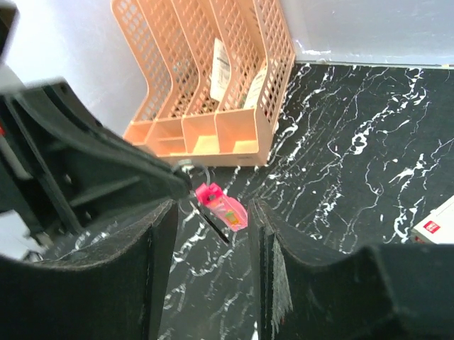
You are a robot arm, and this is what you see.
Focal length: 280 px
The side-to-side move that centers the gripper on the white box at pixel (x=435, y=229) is 0.24 metres right.
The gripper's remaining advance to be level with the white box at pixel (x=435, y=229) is 0.06 metres.
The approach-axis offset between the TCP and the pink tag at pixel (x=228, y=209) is 0.03 metres.
